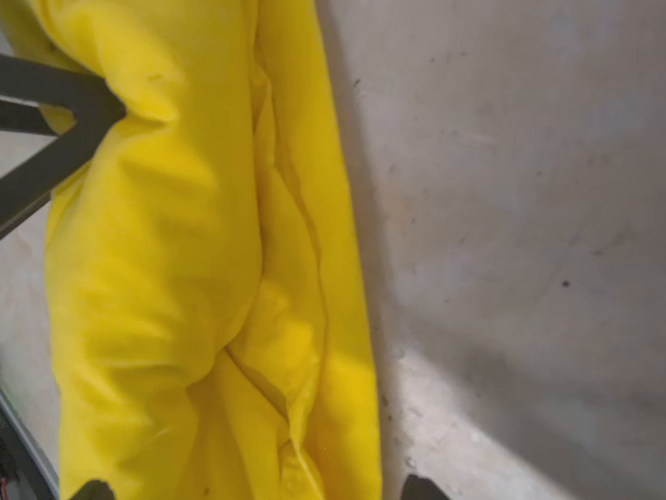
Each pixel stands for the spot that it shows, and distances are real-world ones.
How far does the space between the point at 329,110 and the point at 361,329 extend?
0.063m

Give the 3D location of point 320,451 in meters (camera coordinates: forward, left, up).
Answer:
(0.135, 0.005, -0.064)

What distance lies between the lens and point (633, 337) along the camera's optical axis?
10.0cm

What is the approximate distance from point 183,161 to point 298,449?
0.094 m

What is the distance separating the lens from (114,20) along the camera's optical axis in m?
0.094

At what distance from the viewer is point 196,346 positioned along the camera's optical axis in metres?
0.113

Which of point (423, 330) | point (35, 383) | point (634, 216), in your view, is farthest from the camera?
point (35, 383)

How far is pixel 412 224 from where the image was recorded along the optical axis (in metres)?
0.119

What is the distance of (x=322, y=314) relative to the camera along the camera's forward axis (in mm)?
130

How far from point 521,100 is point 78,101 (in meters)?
0.123

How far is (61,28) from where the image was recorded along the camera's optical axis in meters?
0.099

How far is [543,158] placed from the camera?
4.05 inches

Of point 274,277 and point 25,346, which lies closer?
point 274,277

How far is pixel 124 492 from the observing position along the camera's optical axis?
0.330ft

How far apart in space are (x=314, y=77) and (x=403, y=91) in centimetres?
2.8

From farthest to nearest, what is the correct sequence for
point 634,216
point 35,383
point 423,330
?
point 35,383 > point 423,330 > point 634,216

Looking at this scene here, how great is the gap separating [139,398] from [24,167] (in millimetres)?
71

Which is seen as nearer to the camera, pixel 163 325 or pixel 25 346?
pixel 163 325

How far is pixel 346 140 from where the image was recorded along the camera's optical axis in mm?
126

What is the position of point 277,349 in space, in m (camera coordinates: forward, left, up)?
(0.137, 0.020, -0.032)

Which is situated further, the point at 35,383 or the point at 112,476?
the point at 35,383

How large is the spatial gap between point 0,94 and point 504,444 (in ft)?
0.548

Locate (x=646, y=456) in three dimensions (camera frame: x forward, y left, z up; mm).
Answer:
(101, -67, -42)
